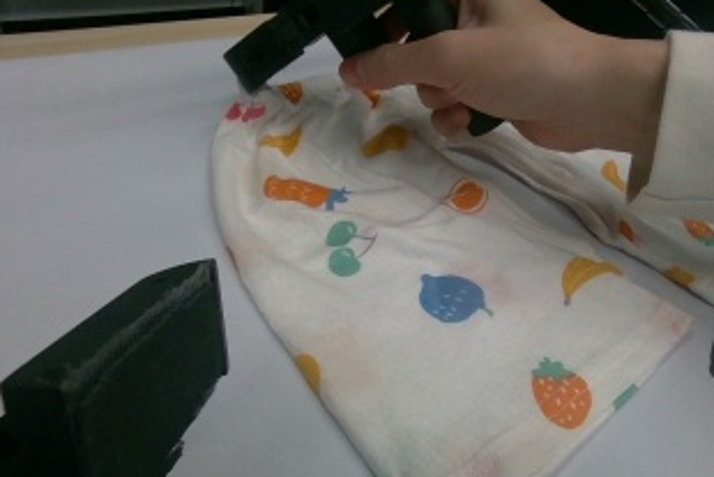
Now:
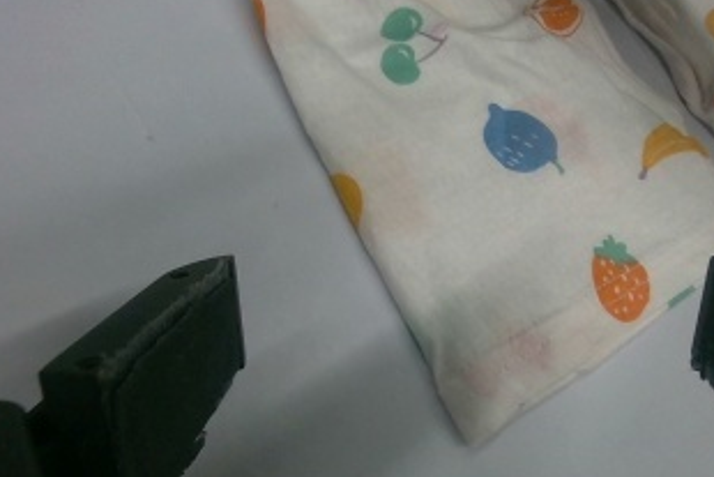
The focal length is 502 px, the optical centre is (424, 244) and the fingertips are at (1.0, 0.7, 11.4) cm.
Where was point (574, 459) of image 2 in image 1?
out of view
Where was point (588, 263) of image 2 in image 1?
[528, 385]
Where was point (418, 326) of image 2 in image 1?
[377, 465]
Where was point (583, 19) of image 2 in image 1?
[489, 196]
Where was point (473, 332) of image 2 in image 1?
[426, 461]
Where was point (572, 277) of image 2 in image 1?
[515, 399]
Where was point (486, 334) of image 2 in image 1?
[439, 461]
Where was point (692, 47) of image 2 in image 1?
[588, 194]
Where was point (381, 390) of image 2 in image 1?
out of view
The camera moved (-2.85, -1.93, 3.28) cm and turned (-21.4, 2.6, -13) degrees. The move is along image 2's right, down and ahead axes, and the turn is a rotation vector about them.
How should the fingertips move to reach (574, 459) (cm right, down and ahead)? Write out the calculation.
In image 1: out of view, so can't triangulate
Estimated depth: about 13.6 cm
Right of the camera = (x - centre x) * depth / focal length = (574 - 424) * 13.6 / 502 = 4.1 cm
Down from the camera = (y - centre y) * depth / focal length = (459 - 244) * 13.6 / 502 = 5.8 cm
From the fingertips = (right, down, depth) - fingertips = (4.1, 5.8, 13.6) - (1.0, 0.7, 11.4) = (3.1, 5.1, 2.2) cm
Between the fingers? no
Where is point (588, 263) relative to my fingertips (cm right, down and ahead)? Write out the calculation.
In image 1: (528, 385)
Lens distortion: small
Corrected for the turn = (528, 385) rotated by (21.4, -2.6, 13) degrees = (489, 211)
Shift in x = 489 - 588 = -99 px
Pixels from centre = 489 - 424 = 65 px
Depth = (focal length * move right - pixels from centre * move ahead) / shift = (502 * (-2.85) - 65 * 3.28) / (-99) = (-1430.7 - 213.2) / (-99) = -1643.9 / (-99) = 16.6 cm
Right of the camera = (x - centre x) * depth / focal length = (588 - 424) * 16.6 / 502 = 5.4 cm
Down from the camera = (y - centre y) * depth / focal length = (263 - 244) * 16.6 / 502 = 0.6 cm
From the fingertips = (right, down, depth) - fingertips = (5.4, 0.6, 16.6) - (1.0, 0.7, 11.4) = (4.4, -0.1, 5.2) cm
Between the fingers? no
